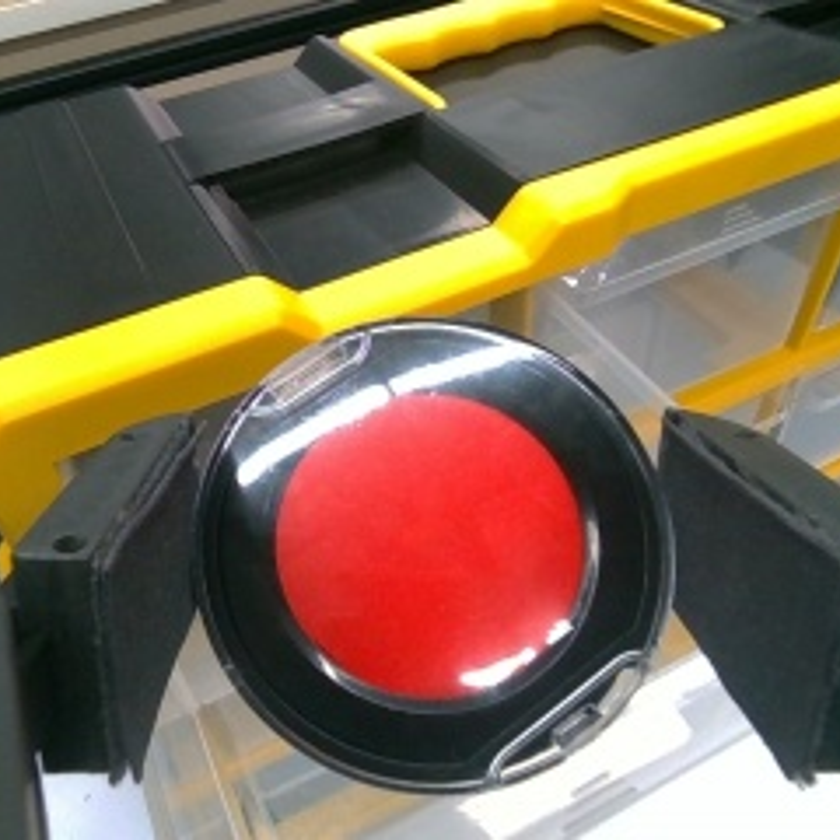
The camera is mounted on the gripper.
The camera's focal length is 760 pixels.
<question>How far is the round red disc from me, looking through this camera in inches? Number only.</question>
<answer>3.1</answer>
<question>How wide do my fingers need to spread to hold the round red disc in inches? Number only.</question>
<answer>1.2</answer>
